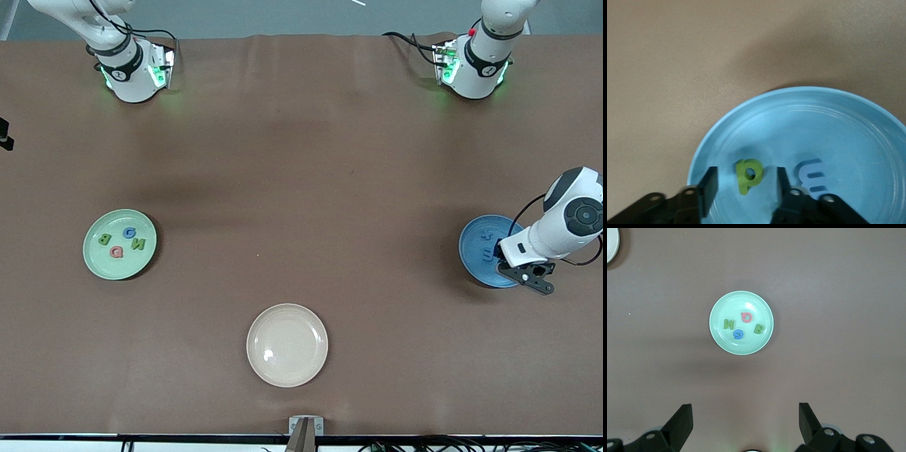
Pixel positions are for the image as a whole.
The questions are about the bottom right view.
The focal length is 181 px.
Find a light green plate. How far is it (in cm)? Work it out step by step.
Location: (719, 310)
Edges: (718, 299), (763, 345)
Apparent size = sqrt((763 - 718)**2 + (345 - 299)**2) = 64 px
Actual size ~ 19.8 cm
Distance = focal length * actual size / apparent size = 181 * 19.8 / 64 = 56.0 cm
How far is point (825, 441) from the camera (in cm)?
9.6
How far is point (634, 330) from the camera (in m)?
0.591
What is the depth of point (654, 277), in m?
0.560
